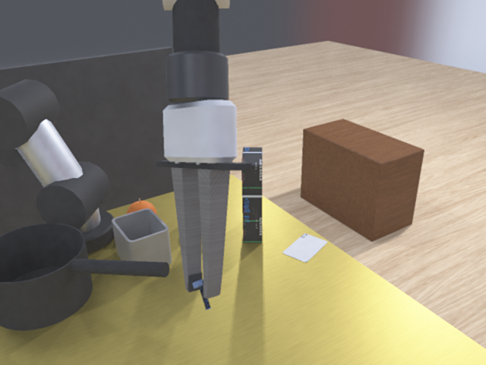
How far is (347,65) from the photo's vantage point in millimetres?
5383

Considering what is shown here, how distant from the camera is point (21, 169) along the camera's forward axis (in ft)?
4.154

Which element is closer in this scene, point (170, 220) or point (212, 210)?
point (212, 210)

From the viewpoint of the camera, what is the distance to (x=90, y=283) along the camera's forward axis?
0.806 meters

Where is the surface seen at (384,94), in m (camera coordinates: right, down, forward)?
(1.312, -0.813, 4.306)

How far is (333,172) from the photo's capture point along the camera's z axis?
2263 millimetres

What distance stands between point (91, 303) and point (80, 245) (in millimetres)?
104

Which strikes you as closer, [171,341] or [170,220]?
[171,341]

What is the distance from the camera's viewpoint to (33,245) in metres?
0.845

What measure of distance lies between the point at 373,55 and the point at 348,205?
13.768 ft

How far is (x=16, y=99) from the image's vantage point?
80.2cm

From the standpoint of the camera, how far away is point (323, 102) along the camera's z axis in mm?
4131

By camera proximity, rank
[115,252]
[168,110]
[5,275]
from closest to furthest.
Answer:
[168,110], [5,275], [115,252]

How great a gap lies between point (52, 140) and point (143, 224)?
234mm

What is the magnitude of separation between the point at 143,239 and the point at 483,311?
1.463 metres

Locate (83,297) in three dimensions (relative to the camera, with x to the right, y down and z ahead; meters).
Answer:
(-0.267, 0.192, 0.776)

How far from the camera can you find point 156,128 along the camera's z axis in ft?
4.722
